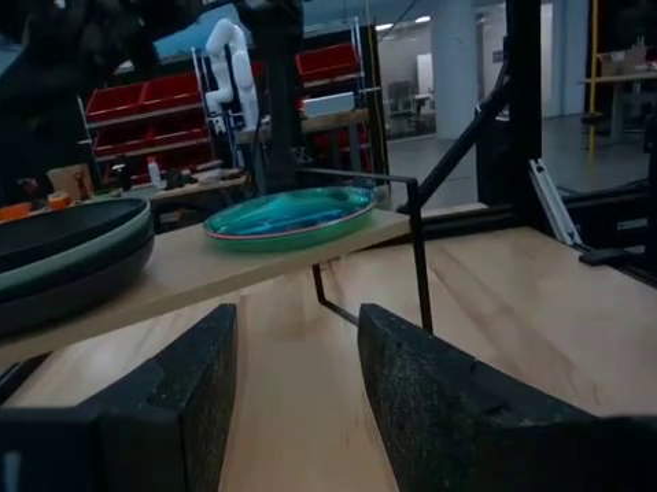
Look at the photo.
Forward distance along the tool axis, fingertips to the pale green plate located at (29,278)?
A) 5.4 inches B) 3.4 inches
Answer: A
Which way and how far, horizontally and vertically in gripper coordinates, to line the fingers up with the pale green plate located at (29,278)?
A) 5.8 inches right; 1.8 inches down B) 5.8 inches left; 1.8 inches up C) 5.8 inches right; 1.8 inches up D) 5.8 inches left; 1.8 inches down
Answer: D
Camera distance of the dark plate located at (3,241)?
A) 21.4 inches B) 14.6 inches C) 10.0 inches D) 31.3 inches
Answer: B
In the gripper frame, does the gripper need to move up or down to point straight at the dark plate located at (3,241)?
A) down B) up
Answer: A
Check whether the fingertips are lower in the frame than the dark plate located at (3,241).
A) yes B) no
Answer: A
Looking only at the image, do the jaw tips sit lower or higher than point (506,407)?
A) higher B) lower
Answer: A
